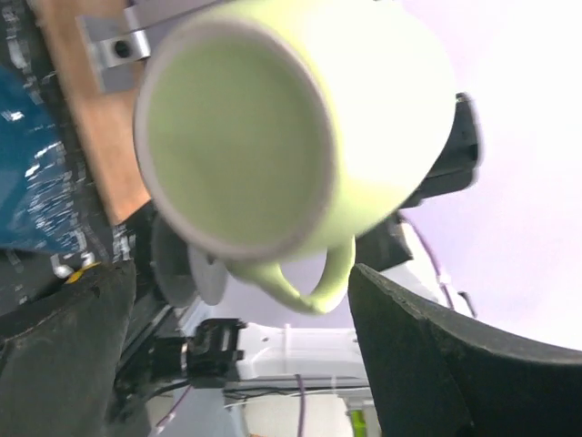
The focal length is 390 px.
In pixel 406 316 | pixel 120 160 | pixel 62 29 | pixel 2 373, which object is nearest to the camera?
pixel 2 373

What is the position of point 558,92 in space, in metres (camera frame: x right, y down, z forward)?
(0.419, -0.198, 0.668)

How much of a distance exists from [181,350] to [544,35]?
0.722m

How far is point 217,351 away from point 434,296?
0.288 m

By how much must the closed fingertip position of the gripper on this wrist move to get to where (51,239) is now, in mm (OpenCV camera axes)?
(-219, 2, 219)

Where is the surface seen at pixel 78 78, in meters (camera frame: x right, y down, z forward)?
(-0.266, -0.176, 0.465)

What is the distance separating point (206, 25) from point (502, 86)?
705mm

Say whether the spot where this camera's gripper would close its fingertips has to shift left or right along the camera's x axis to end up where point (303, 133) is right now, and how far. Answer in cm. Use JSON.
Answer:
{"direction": "right", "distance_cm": 2.3}

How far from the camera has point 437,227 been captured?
29.69 inches

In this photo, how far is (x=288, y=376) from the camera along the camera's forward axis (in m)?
0.534

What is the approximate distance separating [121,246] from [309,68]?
1.673 feet

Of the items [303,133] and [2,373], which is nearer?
[2,373]

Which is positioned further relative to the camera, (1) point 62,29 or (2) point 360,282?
(1) point 62,29

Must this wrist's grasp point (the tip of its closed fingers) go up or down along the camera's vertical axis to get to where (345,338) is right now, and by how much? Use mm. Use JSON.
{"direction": "down", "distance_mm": 140}

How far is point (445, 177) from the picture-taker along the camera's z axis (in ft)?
1.000

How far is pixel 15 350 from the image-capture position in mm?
67

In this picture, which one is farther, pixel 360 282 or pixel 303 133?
pixel 360 282

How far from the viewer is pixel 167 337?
62.1cm

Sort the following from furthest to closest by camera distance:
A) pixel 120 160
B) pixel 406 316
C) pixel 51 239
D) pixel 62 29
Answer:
pixel 120 160, pixel 62 29, pixel 51 239, pixel 406 316

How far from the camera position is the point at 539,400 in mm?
57

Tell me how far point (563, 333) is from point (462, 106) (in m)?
0.711

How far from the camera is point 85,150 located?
47.5 cm

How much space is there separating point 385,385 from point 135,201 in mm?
526

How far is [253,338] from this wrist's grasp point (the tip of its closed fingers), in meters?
0.417

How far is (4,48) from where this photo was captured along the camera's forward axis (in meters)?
0.365

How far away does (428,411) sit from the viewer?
87 millimetres

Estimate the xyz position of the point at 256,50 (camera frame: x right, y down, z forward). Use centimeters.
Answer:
(-0.8, -3.9, 9.2)
